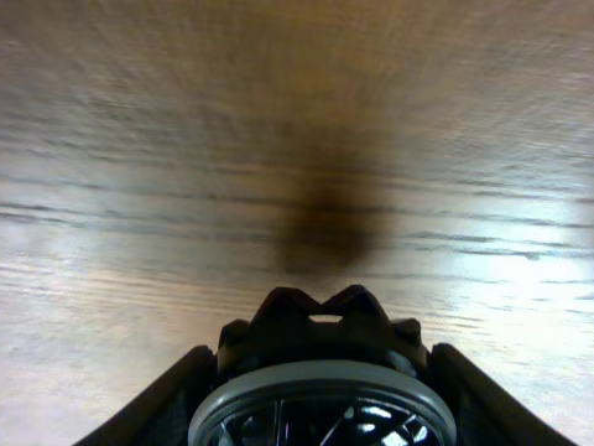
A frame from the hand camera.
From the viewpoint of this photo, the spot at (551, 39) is 0.08 m away.
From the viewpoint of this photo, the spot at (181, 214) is 0.11 m away.
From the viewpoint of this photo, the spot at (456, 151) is 0.09 m away.
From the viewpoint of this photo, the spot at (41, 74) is 0.09 m away.
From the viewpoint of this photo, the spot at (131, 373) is 0.14 m away.
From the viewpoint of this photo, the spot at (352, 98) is 0.09 m away.
